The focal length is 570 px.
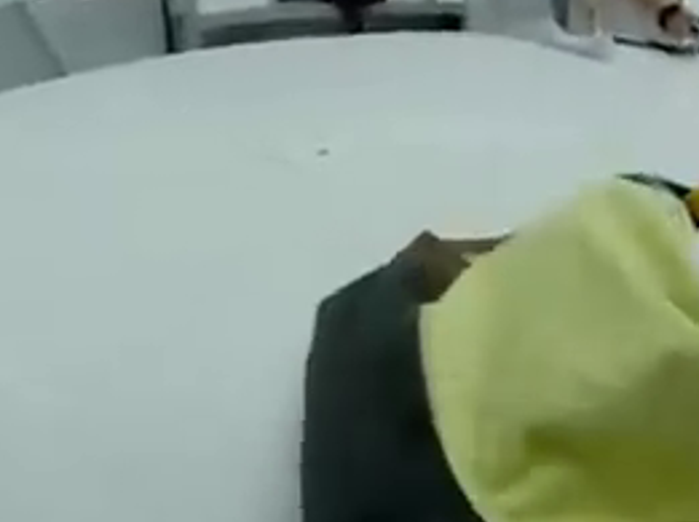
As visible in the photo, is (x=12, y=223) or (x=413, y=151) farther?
(x=413, y=151)

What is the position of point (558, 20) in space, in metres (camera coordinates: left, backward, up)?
(-0.936, -2.280, 1.105)

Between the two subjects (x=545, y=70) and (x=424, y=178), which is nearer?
(x=424, y=178)

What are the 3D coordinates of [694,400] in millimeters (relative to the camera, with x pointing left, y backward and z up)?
(-104, -144, -38)

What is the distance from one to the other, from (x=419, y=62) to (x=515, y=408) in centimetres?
71.6

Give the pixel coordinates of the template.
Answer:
(378, 469)

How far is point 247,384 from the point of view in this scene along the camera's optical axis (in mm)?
226

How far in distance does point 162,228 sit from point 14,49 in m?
1.716

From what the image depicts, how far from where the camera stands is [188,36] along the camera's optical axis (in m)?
1.836

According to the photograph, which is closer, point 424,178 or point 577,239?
point 577,239

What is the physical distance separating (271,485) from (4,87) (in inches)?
71.59

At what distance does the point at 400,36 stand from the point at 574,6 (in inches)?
66.94

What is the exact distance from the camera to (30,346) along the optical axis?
0.244 meters

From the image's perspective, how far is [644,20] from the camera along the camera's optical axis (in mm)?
1298

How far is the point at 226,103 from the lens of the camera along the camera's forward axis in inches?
23.66

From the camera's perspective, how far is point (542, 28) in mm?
1097

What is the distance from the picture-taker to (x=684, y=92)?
2.729 feet

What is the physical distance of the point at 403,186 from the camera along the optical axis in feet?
1.304
